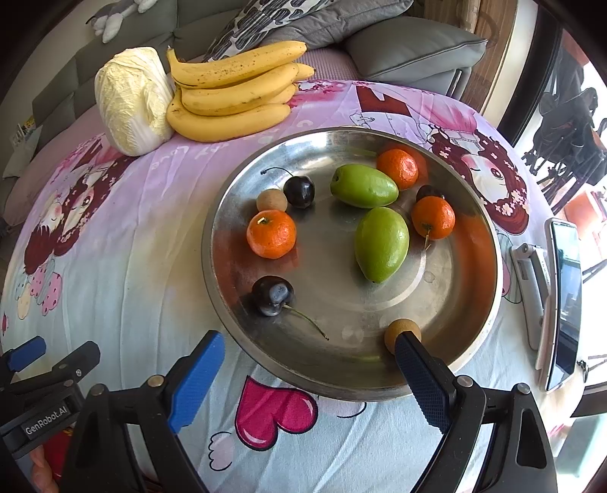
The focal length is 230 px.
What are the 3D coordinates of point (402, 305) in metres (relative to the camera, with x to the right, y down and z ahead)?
(0.070, 0.028, 0.162)

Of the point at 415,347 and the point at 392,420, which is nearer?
the point at 415,347

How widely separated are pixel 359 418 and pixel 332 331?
63 millimetres

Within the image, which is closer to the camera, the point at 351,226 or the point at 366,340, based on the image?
the point at 366,340

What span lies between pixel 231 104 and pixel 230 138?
0.154 feet

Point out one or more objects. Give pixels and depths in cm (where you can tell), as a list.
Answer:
- white stand [531, 295]
- napa cabbage [133, 98]
- steel tray [212, 234]: 15.4 cm

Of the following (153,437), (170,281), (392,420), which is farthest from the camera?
(170,281)

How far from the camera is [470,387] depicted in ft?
0.195

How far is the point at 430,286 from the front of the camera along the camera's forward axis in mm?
167

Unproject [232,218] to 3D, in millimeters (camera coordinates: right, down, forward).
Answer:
(-59, -39, 175)

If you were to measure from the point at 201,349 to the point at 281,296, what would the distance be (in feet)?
0.233

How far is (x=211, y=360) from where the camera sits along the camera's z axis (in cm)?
9.0

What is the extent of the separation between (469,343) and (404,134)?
0.252 metres

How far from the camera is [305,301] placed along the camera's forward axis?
0.542 ft

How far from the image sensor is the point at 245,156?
0.228 m

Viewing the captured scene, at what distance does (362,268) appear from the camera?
6.26 inches

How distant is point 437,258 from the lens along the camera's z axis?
176 mm

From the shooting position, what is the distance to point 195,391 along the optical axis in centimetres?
7.3
